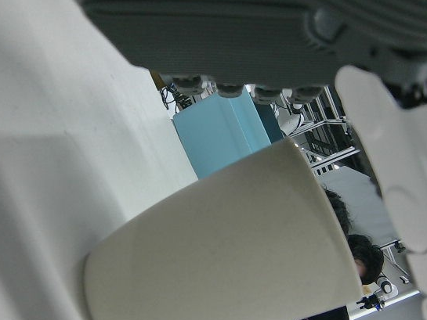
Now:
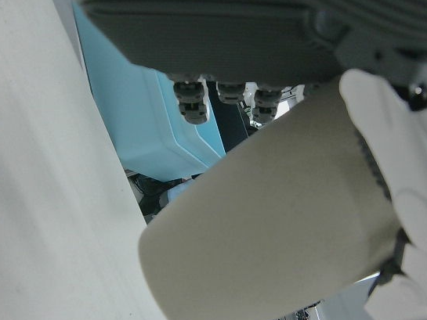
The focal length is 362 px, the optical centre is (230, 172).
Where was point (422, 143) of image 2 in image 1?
moved
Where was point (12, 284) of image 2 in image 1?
out of view
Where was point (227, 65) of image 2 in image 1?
on the gripper
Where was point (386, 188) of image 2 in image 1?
on the gripper
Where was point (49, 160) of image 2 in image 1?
out of view
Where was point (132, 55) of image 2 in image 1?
on the gripper
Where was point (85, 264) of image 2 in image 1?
out of view
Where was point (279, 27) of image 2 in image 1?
on the gripper
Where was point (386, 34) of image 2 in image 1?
on the gripper
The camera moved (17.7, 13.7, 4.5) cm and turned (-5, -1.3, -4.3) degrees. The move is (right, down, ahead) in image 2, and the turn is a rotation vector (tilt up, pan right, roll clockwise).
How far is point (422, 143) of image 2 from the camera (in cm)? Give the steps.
In image 1: it moved, so can't triangulate
Depth by eye ~ 7.3 cm
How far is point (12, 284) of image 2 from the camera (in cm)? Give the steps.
In image 1: out of view, so can't triangulate
Depth by eye ~ 26.0 cm
